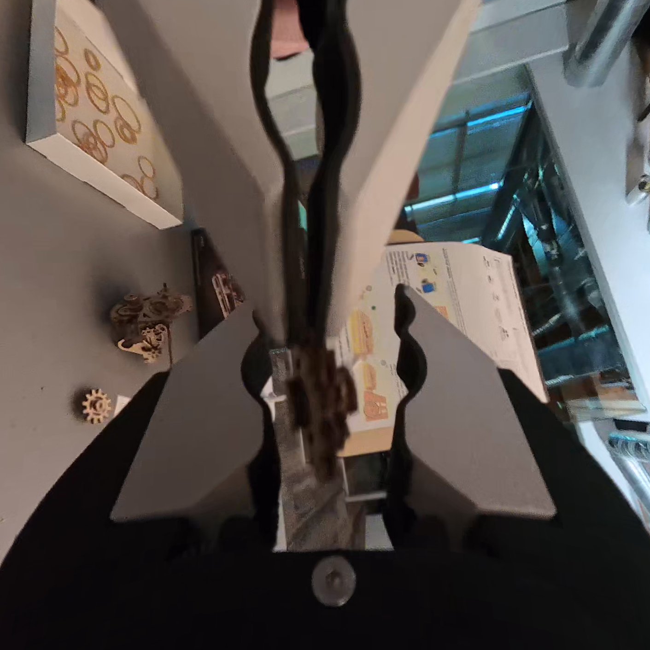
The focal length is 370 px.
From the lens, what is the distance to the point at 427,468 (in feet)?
0.23

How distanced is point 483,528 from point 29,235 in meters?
0.38

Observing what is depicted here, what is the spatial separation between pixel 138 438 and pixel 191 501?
20 mm

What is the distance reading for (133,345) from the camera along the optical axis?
1.246ft

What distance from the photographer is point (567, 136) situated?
2.78m

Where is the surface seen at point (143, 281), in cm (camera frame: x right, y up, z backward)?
(-20.5, 5.0, -43.5)

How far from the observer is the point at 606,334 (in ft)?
11.38

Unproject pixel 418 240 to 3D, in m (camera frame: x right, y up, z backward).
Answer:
(0.162, 0.142, -0.617)

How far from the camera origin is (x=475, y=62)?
2952mm

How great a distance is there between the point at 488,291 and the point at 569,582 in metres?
0.63

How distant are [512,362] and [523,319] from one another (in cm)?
12.1

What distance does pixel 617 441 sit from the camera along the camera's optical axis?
2.89 m

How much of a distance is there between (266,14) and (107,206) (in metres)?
0.42

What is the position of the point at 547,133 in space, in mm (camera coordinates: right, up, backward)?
(1806, 1540, -2897)

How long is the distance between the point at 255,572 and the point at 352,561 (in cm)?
1.3

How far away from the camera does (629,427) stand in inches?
119.37

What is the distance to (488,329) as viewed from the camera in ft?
1.94

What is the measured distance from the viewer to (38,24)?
0.35m
